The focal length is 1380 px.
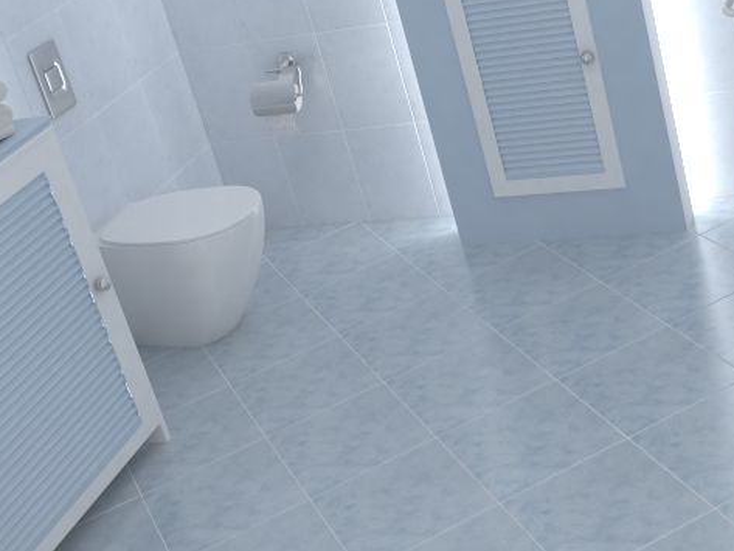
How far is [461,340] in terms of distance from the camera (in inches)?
145

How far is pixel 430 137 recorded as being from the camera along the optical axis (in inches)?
168

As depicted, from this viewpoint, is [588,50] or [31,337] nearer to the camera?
[31,337]

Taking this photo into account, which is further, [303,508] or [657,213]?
[657,213]

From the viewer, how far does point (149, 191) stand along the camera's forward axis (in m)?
4.31

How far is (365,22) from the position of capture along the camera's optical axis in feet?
13.6

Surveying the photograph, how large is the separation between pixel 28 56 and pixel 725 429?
2.12m

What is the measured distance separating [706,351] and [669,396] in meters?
0.19

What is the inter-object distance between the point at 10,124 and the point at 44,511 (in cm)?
88

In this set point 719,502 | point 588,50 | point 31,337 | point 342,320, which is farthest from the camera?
point 342,320

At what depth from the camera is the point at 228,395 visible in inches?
149

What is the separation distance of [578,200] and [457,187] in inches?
14.6

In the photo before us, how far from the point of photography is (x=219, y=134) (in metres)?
4.58

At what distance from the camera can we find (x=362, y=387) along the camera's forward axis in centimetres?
362

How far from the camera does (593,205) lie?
3953mm

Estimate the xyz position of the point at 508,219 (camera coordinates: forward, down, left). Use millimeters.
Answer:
(4088, -167, -421)

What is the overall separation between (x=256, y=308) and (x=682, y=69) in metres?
1.45

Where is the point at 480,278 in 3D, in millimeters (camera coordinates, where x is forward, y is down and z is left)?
(3969, 8, -327)

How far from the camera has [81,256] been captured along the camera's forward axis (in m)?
3.36

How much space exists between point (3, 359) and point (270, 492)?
0.69m

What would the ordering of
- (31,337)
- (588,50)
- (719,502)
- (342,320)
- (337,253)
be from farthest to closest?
(337,253), (342,320), (588,50), (31,337), (719,502)

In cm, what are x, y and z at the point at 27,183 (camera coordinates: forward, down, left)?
(319, -21, 78)

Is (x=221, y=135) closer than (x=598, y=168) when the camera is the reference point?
No
